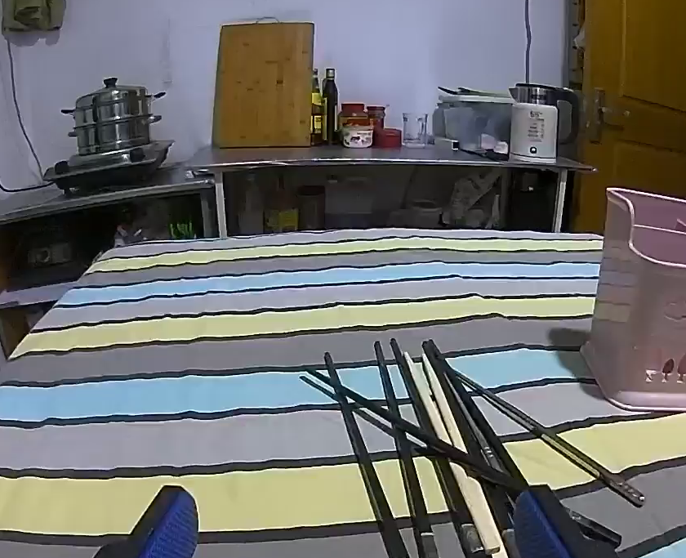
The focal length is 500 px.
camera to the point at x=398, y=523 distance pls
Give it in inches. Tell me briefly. About 8.8 inches from the camera.
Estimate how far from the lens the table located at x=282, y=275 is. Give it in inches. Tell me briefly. I'd say 21.1 inches.
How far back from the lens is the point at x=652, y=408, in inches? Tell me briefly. 11.8 inches or so.
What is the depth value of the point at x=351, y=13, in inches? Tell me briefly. I'd say 62.1 inches.
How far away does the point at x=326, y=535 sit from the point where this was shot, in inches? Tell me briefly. Around 8.6 inches.
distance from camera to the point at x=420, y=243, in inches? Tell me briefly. The depth is 25.3 inches.
